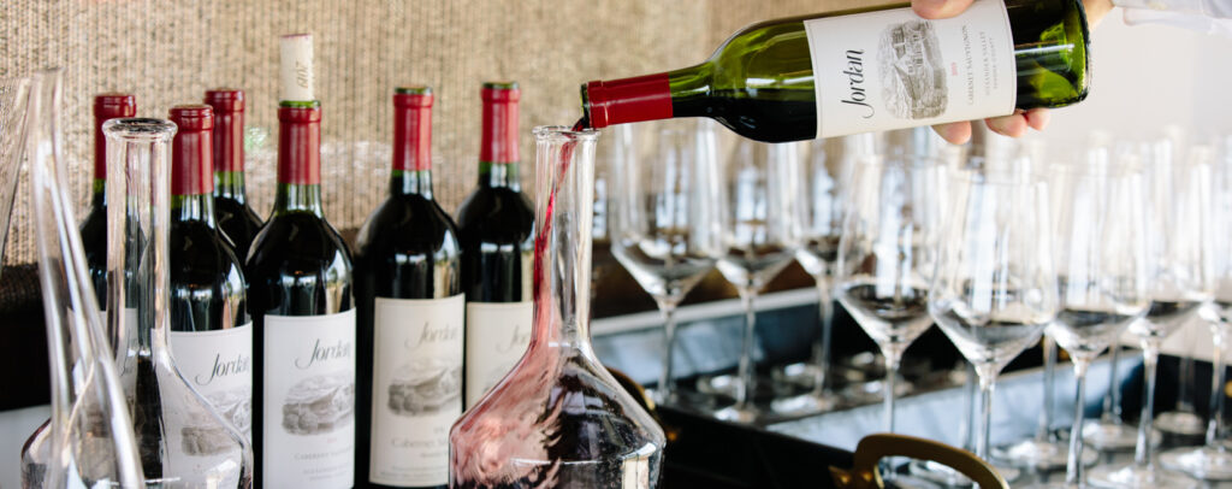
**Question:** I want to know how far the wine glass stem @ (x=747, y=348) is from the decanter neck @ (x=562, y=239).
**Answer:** 66.8 cm

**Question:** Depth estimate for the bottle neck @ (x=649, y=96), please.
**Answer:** 123.6 cm

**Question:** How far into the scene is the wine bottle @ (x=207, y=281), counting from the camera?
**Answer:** 121.8 cm

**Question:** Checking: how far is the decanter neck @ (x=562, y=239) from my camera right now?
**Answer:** 116.0 cm

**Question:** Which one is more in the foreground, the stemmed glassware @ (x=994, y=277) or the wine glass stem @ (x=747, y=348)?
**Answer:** The stemmed glassware

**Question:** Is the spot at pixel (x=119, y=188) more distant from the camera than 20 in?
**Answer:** Yes

